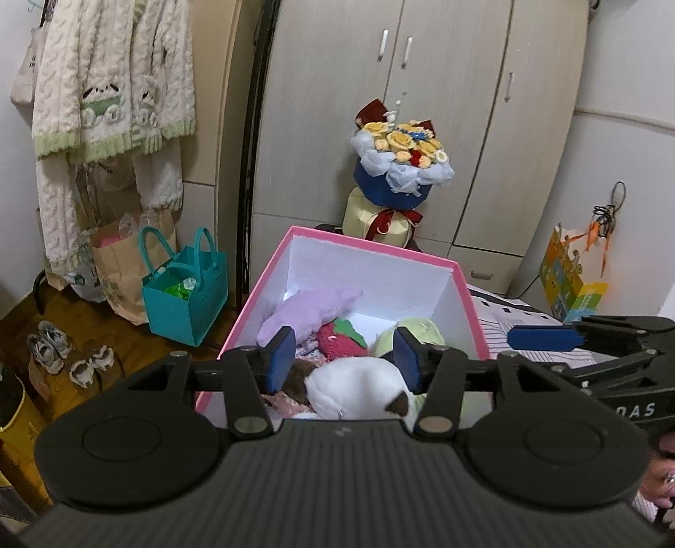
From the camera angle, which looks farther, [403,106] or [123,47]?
[403,106]

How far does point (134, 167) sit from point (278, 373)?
1.08 m

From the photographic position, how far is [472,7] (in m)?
0.67

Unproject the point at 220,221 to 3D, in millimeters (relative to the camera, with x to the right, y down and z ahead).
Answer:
(-468, -150, 1156)

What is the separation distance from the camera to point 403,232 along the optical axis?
0.82 meters

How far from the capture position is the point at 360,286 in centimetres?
39.2

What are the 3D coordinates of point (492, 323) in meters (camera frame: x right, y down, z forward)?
(0.248, 0.104, 0.465)

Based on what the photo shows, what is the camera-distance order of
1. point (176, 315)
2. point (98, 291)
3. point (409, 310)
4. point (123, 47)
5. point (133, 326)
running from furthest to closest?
point (133, 326) → point (98, 291) → point (176, 315) → point (123, 47) → point (409, 310)

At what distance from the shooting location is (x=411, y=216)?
81.3 cm

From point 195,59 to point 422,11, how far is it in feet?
2.46

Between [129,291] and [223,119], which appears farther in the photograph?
[223,119]

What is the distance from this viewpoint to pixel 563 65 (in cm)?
73.2

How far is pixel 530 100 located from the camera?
0.82 meters

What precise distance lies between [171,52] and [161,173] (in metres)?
0.42

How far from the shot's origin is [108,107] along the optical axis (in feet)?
1.80

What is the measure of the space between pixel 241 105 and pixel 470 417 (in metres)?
1.16

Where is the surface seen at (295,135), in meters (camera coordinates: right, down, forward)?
(-0.134, -0.373, 0.889)

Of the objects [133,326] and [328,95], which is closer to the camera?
[328,95]

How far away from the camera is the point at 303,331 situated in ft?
0.95

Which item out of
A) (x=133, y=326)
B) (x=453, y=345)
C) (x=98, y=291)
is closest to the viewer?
(x=453, y=345)

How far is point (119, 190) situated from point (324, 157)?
85.0 cm

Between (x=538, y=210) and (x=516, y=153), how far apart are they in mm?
257

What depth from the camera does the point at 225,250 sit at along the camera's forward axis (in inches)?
48.21
